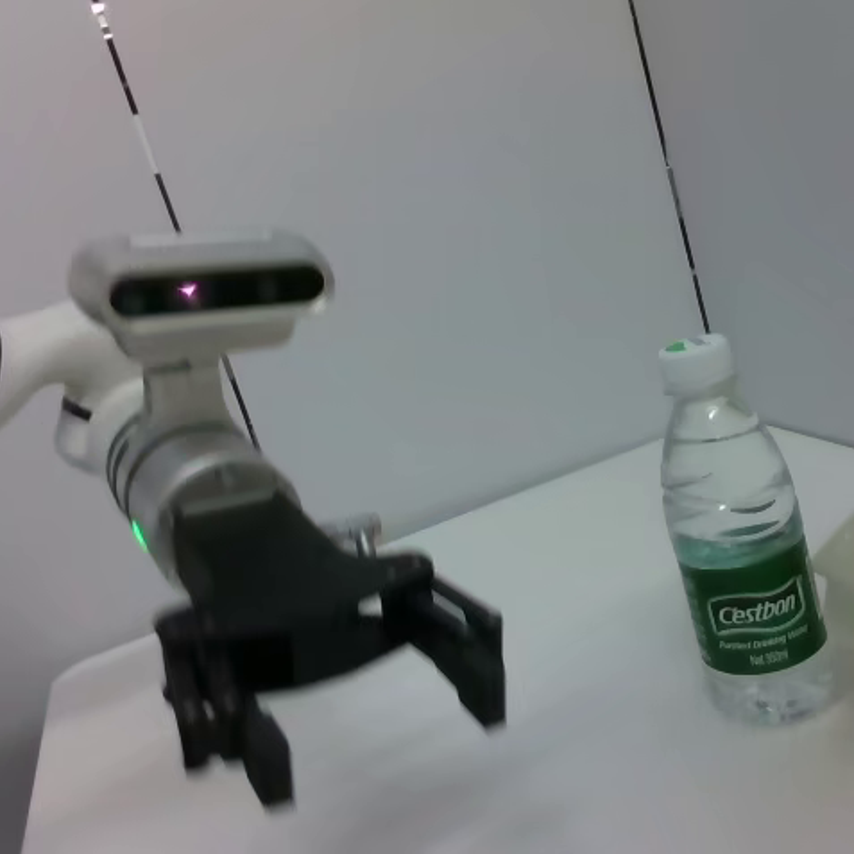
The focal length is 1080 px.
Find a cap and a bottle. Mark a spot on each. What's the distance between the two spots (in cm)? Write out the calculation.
Cap: at (695, 362), depth ≈ 46.9 cm
Bottle: at (734, 523), depth ≈ 47.8 cm
Difference across the image ≈ 7.3 cm
Depth difference = 47.8 − 46.9 = 0.9 cm
Total distance = √(difference across the image² + depth difference²) = √(7.3² + 0.9²) = 7.4 cm
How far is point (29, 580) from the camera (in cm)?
83.4
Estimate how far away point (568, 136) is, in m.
0.914
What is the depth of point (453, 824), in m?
0.505
